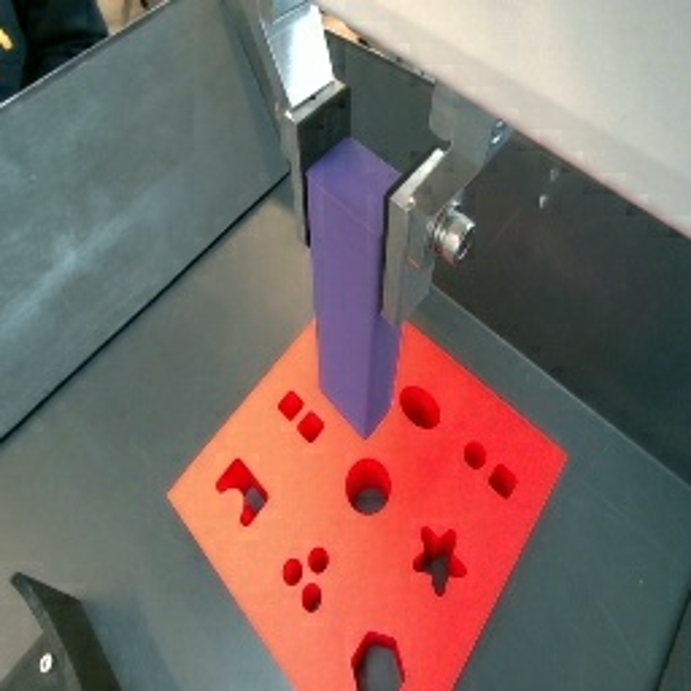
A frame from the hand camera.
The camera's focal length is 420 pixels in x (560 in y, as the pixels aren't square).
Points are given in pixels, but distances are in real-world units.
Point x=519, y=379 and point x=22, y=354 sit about 515 mm from each other.
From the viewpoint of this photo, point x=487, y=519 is 310 mm away.
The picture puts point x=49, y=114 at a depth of 454 mm.
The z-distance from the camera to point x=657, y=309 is 320 mm.
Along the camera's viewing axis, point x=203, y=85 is 531 mm out.
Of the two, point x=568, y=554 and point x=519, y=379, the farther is point x=519, y=379.
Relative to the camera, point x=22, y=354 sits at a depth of 443 mm.
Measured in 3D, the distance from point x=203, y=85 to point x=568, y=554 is 554 mm.
